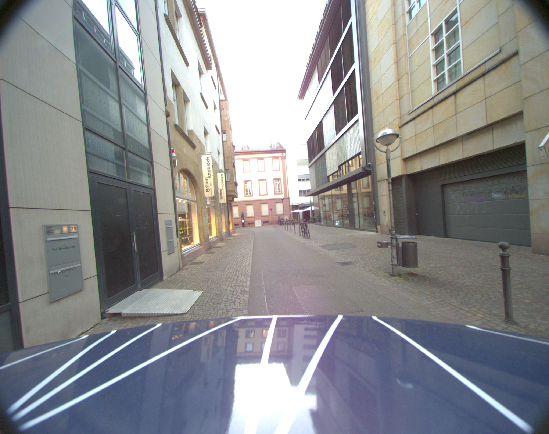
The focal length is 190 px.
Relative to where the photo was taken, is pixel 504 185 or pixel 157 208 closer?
pixel 157 208

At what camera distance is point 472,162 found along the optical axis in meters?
6.98

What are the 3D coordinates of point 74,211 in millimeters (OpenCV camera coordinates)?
(-2907, -108, 2780)

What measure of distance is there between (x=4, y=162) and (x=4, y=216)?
581mm

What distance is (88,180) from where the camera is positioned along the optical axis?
3.08m

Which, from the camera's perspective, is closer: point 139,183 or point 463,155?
point 139,183

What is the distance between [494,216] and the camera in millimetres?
6552

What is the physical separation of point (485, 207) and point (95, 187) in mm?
11007

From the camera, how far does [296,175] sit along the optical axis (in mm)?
35873

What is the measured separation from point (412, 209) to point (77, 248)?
38.8 feet

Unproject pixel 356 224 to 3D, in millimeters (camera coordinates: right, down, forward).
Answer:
(6124, 371, 14647)

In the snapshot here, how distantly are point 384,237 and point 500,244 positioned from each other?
462 centimetres

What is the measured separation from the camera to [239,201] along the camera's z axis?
115 feet

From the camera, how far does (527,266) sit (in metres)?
4.76

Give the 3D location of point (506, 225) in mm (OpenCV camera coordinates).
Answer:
(7495, 205, 6254)

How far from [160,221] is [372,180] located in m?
11.3

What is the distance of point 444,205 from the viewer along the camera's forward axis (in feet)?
27.0

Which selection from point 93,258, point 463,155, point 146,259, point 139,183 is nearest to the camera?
point 93,258

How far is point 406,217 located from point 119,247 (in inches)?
443

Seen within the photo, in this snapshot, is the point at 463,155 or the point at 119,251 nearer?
the point at 119,251

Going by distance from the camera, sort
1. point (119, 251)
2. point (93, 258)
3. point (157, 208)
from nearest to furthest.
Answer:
point (93, 258), point (119, 251), point (157, 208)

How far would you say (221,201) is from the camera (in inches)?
544

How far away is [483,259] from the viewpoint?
223 inches
